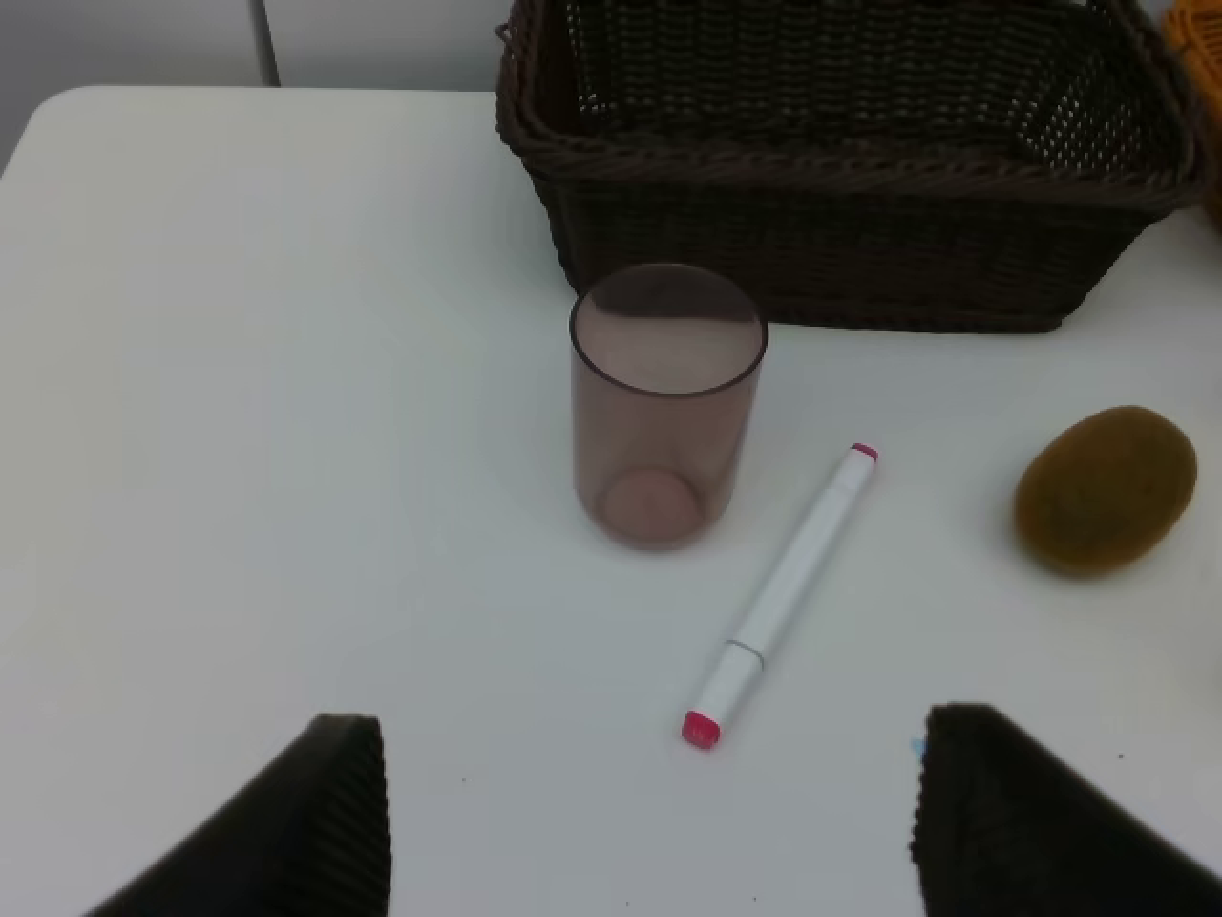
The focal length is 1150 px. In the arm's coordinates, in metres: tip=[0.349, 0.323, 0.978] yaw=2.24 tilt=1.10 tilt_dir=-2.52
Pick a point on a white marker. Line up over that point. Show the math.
White marker: at (787, 593)
Going straight down, the gripper lands: below the image
Gap right in the image ≈ 0.088 m
Gap up in the image ≈ 0.195 m
Image right, in the arm's axes = (cos(yaw), sin(yaw)) = (cos(2.24), sin(2.24)) = (-0.620, 0.784)
Image up, in the arm's axes = (-sin(yaw), cos(yaw)) = (-0.784, -0.620)
Move = gap right * image right + gap up * image up = 0.088 * (-0.620, 0.784) + 0.195 * (-0.784, -0.620) = (-0.207, -0.052) m
New position = tip + move = (0.349, 0.323) + (-0.207, -0.052) = (0.142, 0.271) m
Length of the move = sqrt((-0.207)^2 + (-0.052)^2) = 0.213 m
Lined up before the move (within 0.02 m)? 0.213 >= 0.02, so no
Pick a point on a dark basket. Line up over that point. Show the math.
Dark basket: at (841, 182)
Going straight down, the gripper lands: below the image
Gap right in the image ≈ 0.106 m
Gap up in the image ≈ 0.341 m
Image right, in the arm's axes = (cos(yaw), sin(yaw)) = (cos(2.24), sin(2.24)) = (-0.620, 0.784)
Image up, in the arm's axes = (-sin(yaw), cos(yaw)) = (-0.784, -0.620)
Move = gap right * image right + gap up * image up = 0.106 * (-0.620, 0.784) + 0.341 * (-0.784, -0.620) = (-0.333, -0.128) m
New position = tip + move = (0.349, 0.323) + (-0.333, -0.128) = (0.016, 0.195) m
Length of the move = sqrt((-0.333)^2 + (-0.128)^2) = 0.357 m
Lined up before the move (within 0.02 m)? 0.357 >= 0.02, so no
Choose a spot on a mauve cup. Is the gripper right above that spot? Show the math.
Mauve cup: at (669, 404)
Going straight down, the gripper lands: below the image
Gap right in the image ≈ 0.031 m
Gap up in the image ≈ 0.214 m
Image right, in the arm's axes = (cos(yaw), sin(yaw)) = (cos(2.24), sin(2.24)) = (-0.620, 0.784)
Image up, in the arm's axes = (-sin(yaw), cos(yaw)) = (-0.784, -0.620)
Move = gap right * image right + gap up * image up = 0.031 * (-0.620, 0.784) + 0.214 * (-0.784, -0.620) = (-0.187, -0.108) m
New position = tip + move = (0.349, 0.323) + (-0.187, -0.108) = (0.162, 0.215) m
Length of the move = sqrt((-0.187)^2 + (-0.108)^2) = 0.216 m
Lined up (within 0.02 m)? 0.216 >= 0.02, so no
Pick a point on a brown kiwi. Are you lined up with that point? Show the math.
Brown kiwi: at (1104, 490)
Going straight down, the gripper lands: below the image
Gap right in the image ≈ 0.211 m
Gap up in the image ≈ 0.230 m
Image right, in the arm's axes = (cos(yaw), sin(yaw)) = (cos(2.24), sin(2.24)) = (-0.620, 0.784)
Image up, in the arm's axes = (-sin(yaw), cos(yaw)) = (-0.784, -0.620)
Move = gap right * image right + gap up * image up = 0.211 * (-0.620, 0.784) + 0.230 * (-0.784, -0.620) = (-0.311, 0.023) m
New position = tip + move = (0.349, 0.323) + (-0.311, 0.023) = (0.038, 0.346) m
Length of the move = sqrt((-0.311)^2 + 0.023^2) = 0.312 m
Lined up (within 0.02 m)? 0.312 >= 0.02, so no
